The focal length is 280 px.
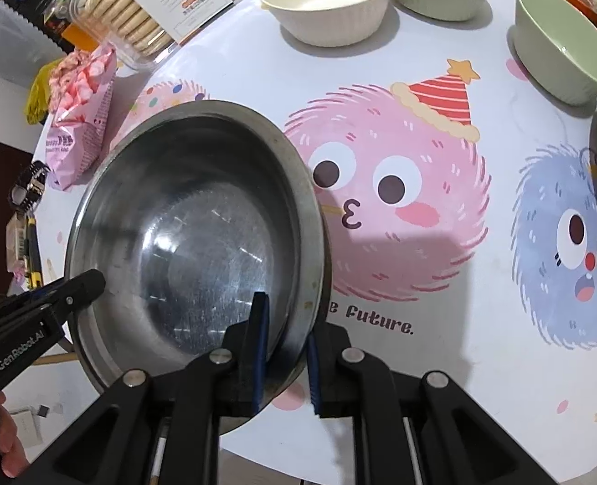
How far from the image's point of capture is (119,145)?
149mm

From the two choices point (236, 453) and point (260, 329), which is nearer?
point (260, 329)

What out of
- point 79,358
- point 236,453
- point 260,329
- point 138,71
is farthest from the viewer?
point 138,71

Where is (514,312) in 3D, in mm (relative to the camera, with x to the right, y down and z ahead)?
(147, 49, 144)

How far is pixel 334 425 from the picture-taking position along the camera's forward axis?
167 millimetres

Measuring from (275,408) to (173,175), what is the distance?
7.04 inches

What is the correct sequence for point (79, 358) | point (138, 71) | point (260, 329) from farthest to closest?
point (138, 71)
point (79, 358)
point (260, 329)

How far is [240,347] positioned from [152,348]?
0.388 ft

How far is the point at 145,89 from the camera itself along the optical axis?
0.251 m

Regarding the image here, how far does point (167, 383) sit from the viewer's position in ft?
0.225

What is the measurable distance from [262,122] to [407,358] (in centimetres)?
16.2

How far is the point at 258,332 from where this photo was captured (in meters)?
0.090

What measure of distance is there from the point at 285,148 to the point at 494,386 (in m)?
0.203

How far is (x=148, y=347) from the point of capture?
162 millimetres

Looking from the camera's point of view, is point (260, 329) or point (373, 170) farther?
point (373, 170)

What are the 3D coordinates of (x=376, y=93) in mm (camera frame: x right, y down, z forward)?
(60, -110, 183)

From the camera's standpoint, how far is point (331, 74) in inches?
7.65

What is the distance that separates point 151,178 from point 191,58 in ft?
0.560

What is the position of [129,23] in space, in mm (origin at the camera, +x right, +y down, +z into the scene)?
(-182, -238, 192)

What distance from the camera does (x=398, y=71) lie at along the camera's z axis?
7.10 inches

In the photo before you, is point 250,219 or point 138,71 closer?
point 250,219

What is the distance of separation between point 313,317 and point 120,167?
157 millimetres

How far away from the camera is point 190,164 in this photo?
0.164 meters
